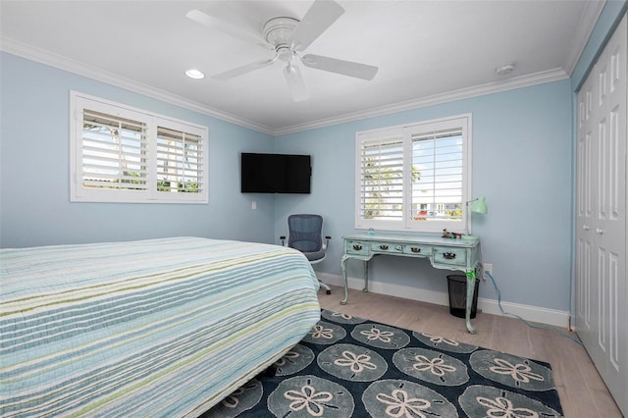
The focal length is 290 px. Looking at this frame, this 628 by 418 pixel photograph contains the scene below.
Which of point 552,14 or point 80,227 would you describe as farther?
point 80,227

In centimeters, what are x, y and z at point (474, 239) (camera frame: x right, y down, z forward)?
(158, 31, 286)

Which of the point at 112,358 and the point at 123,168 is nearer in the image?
the point at 112,358

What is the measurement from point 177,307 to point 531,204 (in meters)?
3.14

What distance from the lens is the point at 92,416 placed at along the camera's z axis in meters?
0.91

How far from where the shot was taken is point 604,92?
1808 millimetres

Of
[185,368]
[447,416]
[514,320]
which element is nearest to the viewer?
[185,368]

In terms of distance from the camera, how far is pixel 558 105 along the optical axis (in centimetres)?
267

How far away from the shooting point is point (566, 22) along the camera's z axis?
6.45ft

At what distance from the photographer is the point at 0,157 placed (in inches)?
86.3

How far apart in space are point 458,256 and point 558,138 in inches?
56.6

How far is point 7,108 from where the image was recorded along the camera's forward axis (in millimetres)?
2227

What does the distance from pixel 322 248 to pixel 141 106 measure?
8.64 ft

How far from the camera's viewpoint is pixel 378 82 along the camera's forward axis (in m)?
2.94

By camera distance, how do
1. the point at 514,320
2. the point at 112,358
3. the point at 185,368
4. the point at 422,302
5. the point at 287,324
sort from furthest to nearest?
the point at 422,302 → the point at 514,320 → the point at 287,324 → the point at 185,368 → the point at 112,358

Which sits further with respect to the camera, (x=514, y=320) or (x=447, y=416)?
(x=514, y=320)

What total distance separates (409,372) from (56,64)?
3660 millimetres

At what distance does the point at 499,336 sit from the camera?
244 centimetres

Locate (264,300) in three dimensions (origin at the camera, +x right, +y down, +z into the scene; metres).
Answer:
(-0.28, 0.51, 1.62)

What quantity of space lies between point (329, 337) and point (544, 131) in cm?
274

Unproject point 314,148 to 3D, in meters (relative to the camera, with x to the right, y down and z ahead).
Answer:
(0.01, -0.89, 4.29)

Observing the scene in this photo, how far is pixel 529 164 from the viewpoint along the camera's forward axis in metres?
2.81

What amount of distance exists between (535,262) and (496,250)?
33cm
